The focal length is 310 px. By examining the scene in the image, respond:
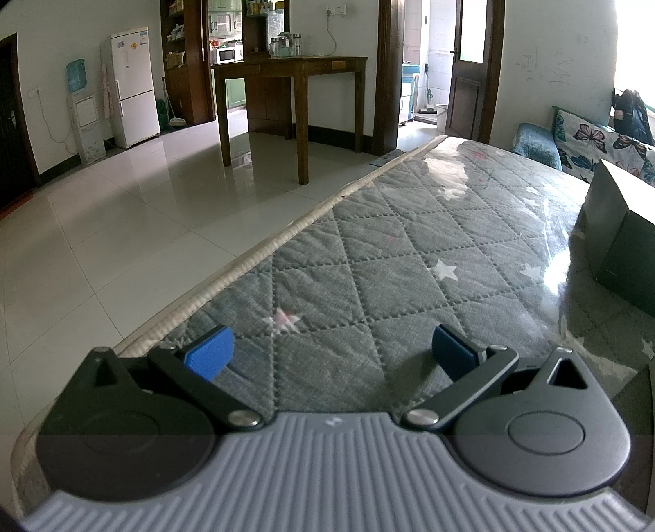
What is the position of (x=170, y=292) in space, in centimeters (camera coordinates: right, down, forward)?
(-65.5, 14.4, 112.1)

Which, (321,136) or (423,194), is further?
(321,136)

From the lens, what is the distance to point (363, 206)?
271mm

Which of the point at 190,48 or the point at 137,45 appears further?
the point at 190,48

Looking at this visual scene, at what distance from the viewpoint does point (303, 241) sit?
8.99 inches

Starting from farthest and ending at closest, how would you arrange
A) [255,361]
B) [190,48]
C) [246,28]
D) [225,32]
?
[225,32], [190,48], [246,28], [255,361]

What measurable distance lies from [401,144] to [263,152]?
119.1 cm

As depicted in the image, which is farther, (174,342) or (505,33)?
(505,33)

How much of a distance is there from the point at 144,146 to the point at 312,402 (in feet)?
11.75

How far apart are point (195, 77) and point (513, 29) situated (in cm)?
340.8

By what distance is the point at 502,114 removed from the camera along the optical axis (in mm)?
1543

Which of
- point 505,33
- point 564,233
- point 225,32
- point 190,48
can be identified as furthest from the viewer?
point 225,32

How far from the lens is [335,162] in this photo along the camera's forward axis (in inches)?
83.18

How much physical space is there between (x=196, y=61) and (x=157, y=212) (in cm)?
255.6

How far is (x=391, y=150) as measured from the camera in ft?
7.60

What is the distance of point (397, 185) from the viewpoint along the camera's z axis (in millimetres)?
307

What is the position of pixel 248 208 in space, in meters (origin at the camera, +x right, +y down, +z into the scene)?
(-0.453, -0.265, 1.619)

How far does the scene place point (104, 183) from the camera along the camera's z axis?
2.04 m

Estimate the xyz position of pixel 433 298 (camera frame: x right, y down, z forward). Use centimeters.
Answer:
(6.4, 2.6, 18.3)

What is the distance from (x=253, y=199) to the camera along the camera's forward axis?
5.563 ft

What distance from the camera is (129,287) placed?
1133mm

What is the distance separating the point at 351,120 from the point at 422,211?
2.14 metres

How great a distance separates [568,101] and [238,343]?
206.2 cm
